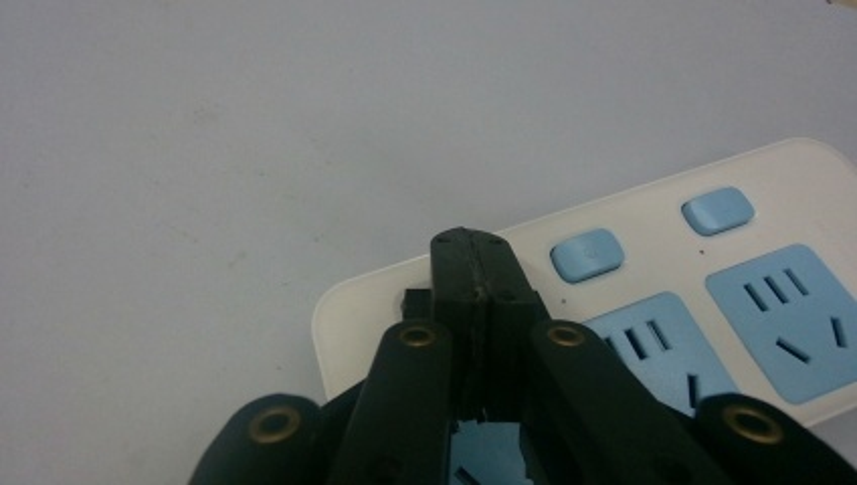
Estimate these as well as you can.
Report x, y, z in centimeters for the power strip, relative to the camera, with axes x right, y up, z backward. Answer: (7.3, -0.5, -11.6)
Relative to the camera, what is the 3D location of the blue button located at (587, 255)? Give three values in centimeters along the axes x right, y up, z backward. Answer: (4.2, -0.3, -11.5)
